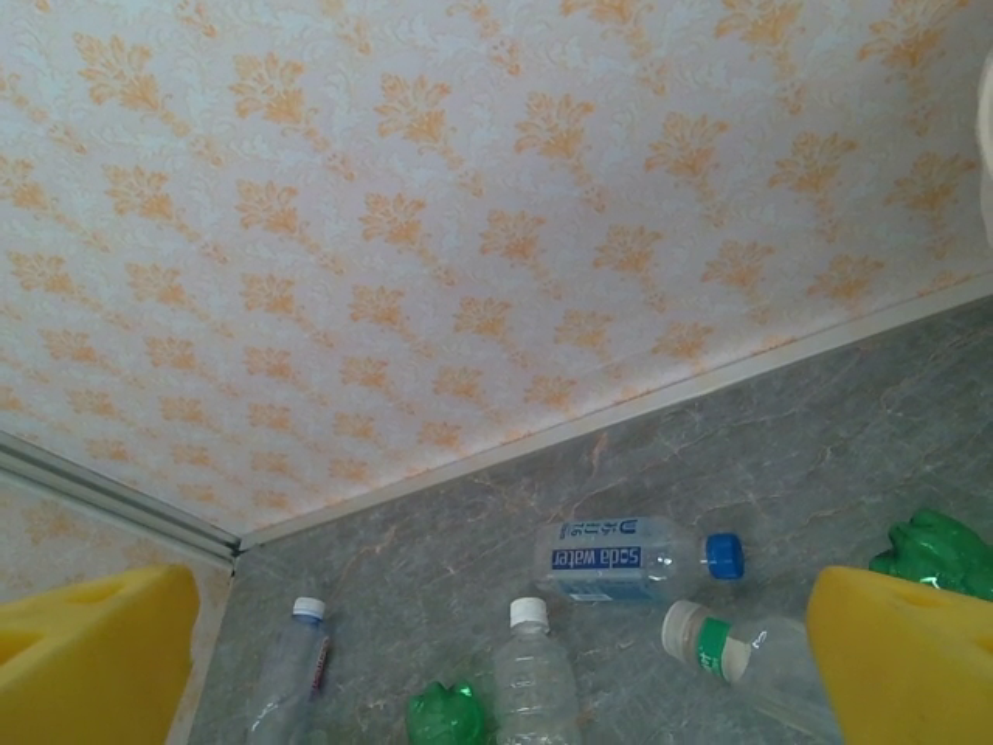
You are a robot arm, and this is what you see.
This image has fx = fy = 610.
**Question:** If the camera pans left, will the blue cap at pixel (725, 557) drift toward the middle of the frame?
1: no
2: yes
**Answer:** 1

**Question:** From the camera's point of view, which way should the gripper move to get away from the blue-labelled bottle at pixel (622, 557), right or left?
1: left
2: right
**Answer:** 1

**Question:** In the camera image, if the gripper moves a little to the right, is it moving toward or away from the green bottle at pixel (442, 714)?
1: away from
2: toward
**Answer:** 1

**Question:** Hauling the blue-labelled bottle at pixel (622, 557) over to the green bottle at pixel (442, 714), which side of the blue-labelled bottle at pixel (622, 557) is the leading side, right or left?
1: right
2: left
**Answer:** 2

